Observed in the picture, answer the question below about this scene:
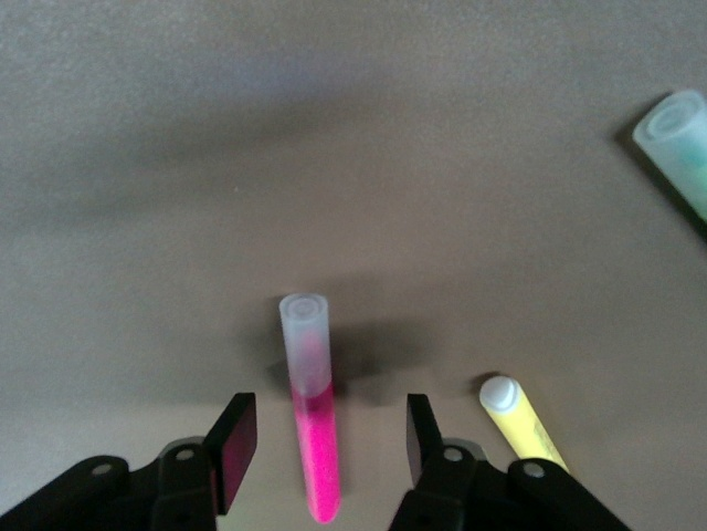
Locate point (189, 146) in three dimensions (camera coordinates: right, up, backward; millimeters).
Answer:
(-44, 32, -112)

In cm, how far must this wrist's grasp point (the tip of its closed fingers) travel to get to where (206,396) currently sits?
5.1

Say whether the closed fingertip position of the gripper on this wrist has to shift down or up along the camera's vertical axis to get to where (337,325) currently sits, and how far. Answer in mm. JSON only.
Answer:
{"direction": "up", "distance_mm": 43}

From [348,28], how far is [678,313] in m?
0.139

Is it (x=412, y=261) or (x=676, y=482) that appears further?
(x=676, y=482)

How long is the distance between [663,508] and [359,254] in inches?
8.40

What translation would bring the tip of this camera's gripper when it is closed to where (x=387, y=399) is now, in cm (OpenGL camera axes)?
(2.2, 1.1, -0.4)

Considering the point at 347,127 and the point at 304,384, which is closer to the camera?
the point at 347,127

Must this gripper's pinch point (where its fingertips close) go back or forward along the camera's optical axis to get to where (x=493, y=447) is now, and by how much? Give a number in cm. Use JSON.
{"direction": "forward", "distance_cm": 2.3}

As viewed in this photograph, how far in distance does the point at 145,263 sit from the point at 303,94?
73 millimetres

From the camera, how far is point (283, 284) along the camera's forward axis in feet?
0.450

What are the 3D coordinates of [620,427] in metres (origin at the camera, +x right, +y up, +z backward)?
(0.111, -0.066, -0.178)

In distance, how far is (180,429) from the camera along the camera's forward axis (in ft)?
0.589

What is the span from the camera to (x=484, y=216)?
0.123m

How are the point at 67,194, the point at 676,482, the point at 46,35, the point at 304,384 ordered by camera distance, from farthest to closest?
the point at 676,482 > the point at 304,384 > the point at 67,194 > the point at 46,35

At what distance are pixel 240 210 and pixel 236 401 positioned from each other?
6.9cm

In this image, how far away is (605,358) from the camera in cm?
15.6

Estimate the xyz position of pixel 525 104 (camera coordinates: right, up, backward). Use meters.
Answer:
(0.042, 0.041, -0.106)

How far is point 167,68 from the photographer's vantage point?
101 mm

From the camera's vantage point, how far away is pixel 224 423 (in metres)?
0.134

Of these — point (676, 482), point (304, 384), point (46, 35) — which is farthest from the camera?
point (676, 482)

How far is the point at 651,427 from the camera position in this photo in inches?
7.00

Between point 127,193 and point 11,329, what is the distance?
7.6 centimetres

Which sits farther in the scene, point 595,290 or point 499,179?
point 595,290

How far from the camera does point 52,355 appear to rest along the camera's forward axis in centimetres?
15.6

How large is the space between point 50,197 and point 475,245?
123mm

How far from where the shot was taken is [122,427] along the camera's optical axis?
0.589 feet
